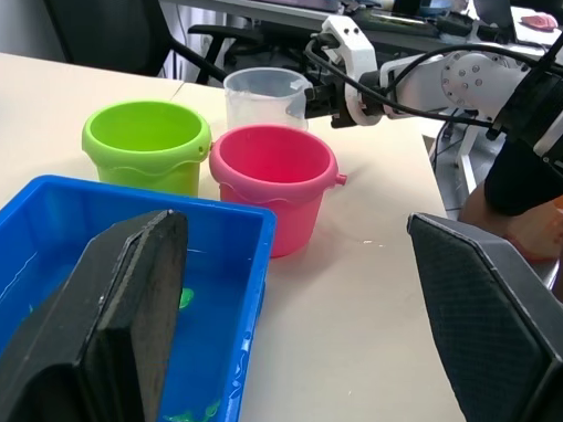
(1) Am I right that the surface at 555,168 is closer to the camera than the surface at 165,337, or not? Return a boolean.
Solution: False
(2) For the surface at 427,244 and the surface at 190,410, which is farther from the camera? Reply in plain English.
Solution: The surface at 190,410 is more distant.
(3) how far between the surface at 480,327 and the surface at 165,337
Use centimeters. No need to be exact. Reply in plain English.
Solution: Best guess: 5 centimetres.
(4) how about the surface at 480,327, is it farther than 5 centimetres from the camera
Return a boolean.
Solution: True
(5) Which has the lower depth value, the surface at 410,230 or the surface at 340,124? Reply in plain English.
Solution: The surface at 410,230 sits closer.
